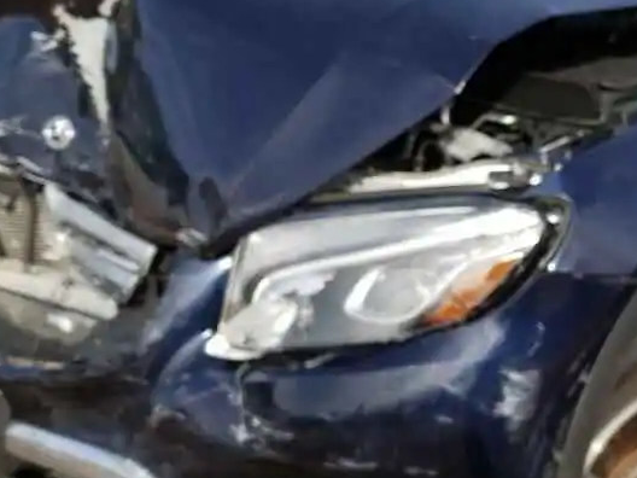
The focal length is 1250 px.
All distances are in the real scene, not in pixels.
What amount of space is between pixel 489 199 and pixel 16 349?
0.93m

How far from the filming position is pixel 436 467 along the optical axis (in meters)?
1.72

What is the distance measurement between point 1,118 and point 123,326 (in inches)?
19.0

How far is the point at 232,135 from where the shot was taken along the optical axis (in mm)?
1875

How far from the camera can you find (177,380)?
186 cm

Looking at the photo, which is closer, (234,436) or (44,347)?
(234,436)

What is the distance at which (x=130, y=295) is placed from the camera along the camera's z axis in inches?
82.8

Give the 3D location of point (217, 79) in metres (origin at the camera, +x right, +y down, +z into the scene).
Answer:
(-0.15, -0.24, 1.94)

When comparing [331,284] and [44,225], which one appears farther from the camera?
[44,225]

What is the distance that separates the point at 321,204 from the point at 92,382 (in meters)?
0.44

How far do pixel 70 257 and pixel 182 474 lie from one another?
59cm

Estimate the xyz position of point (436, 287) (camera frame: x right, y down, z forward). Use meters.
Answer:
(0.17, 0.07, 1.76)

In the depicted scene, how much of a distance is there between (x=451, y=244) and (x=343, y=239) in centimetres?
16

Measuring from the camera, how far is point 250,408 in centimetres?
179

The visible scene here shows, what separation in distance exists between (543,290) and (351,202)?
309mm

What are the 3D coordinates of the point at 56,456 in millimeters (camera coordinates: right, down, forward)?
(-397, 334, 1995)

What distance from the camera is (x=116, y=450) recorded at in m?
1.92

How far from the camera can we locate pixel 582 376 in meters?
1.75

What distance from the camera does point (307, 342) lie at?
179cm

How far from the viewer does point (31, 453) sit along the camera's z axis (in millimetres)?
2043
